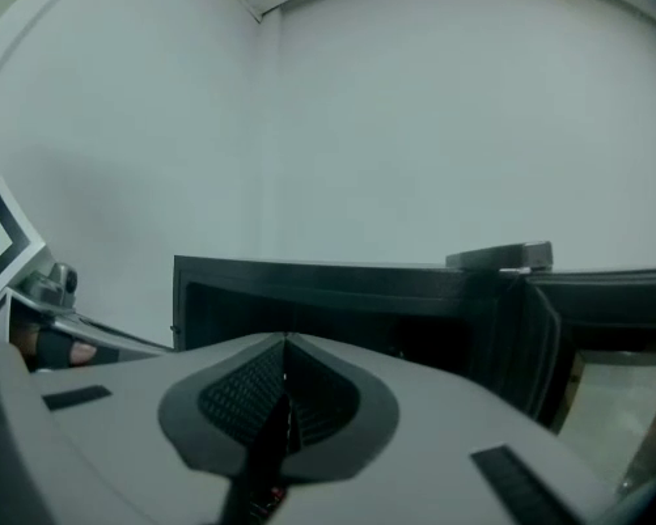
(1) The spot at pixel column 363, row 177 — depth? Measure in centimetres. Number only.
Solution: 58.6
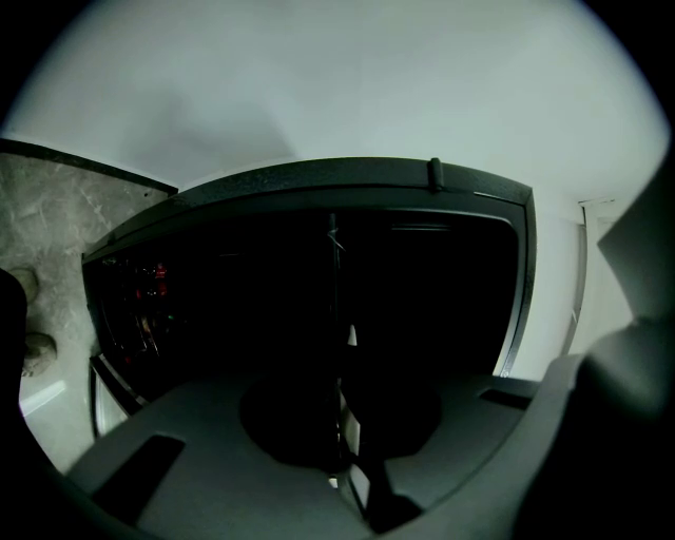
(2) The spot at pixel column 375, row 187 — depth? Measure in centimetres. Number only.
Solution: 8.7
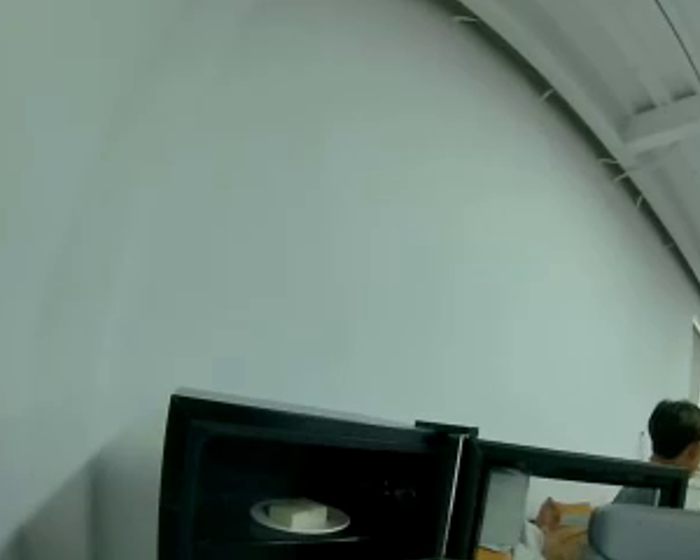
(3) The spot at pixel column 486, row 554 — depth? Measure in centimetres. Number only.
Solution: 36.2
